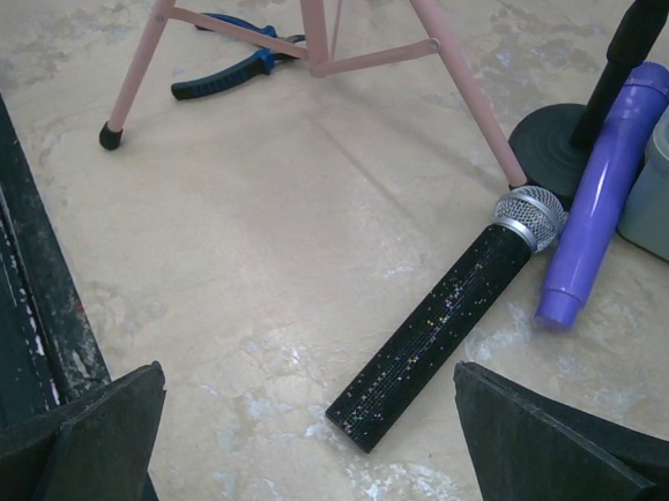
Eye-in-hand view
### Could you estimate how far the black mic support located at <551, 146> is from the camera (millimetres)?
about 430 mm

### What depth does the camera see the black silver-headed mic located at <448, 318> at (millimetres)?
about 343 mm

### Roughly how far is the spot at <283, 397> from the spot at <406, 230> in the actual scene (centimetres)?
about 16.7 cm

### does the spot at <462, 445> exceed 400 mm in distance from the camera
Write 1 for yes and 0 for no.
0

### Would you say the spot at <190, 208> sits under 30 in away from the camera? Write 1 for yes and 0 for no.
1

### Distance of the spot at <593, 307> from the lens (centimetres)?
about 37.5 cm

